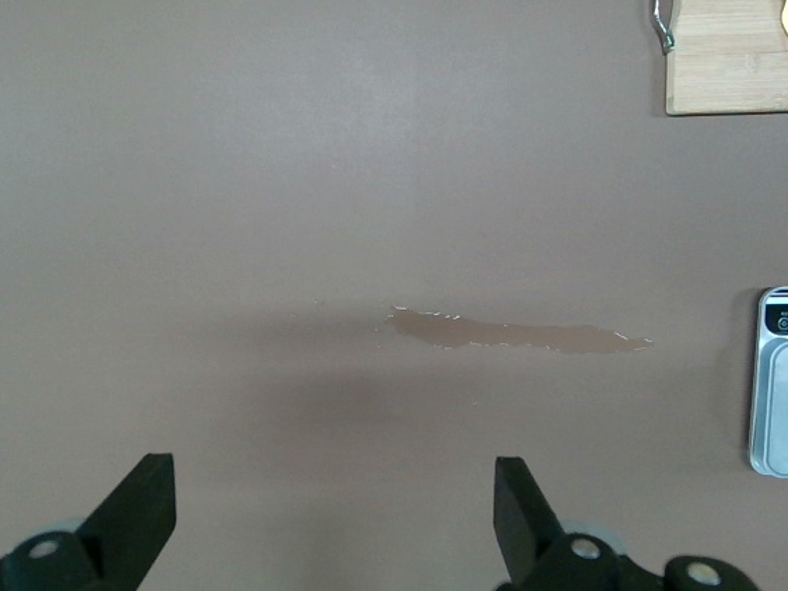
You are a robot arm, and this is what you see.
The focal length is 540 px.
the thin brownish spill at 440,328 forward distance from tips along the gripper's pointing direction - 41.0 cm
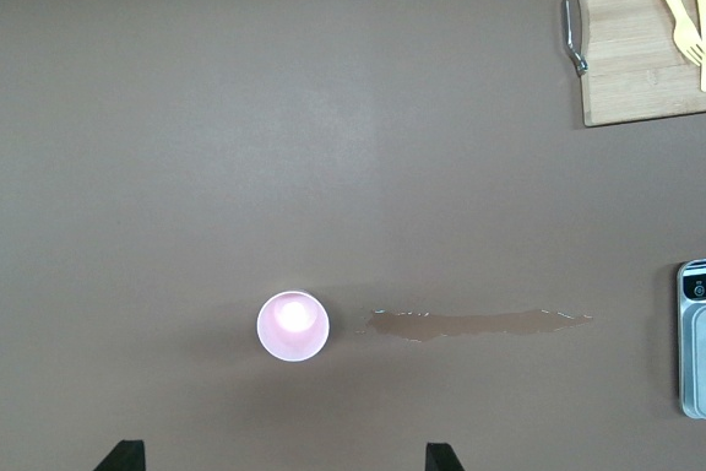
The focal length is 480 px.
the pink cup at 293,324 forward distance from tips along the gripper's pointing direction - 41.6 cm
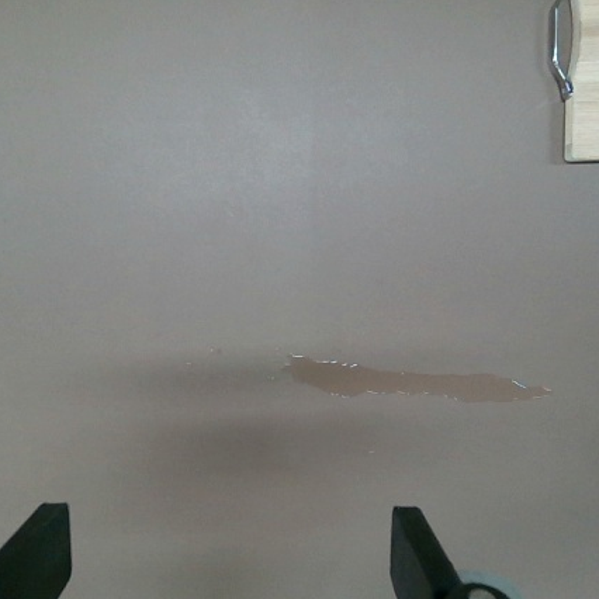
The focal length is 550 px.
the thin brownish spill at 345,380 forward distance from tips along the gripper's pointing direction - 40.9 cm
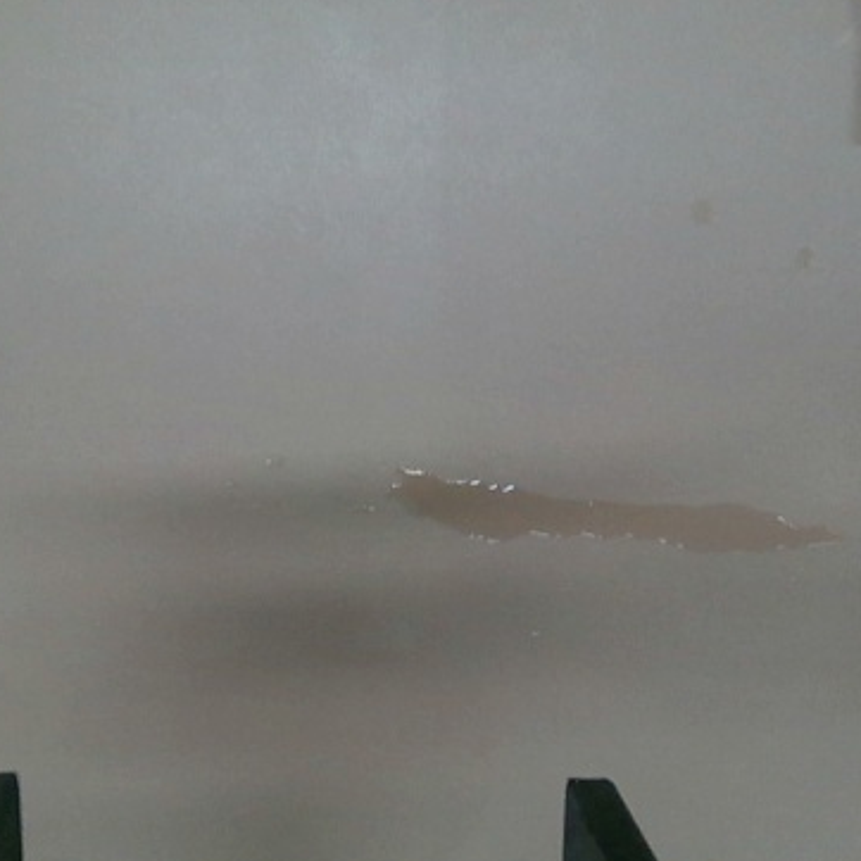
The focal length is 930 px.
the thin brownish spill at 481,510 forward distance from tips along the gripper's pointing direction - 41.3 cm
